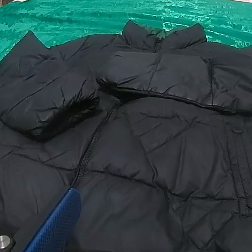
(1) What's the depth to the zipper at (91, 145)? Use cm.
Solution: roughly 30.7 cm
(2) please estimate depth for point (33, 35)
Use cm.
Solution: roughly 53.4 cm
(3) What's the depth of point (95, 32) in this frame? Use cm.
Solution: roughly 72.2 cm
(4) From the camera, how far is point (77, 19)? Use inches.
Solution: roughly 32.2 in
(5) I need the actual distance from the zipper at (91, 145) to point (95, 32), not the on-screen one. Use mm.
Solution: roughly 517 mm
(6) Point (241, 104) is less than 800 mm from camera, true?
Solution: yes
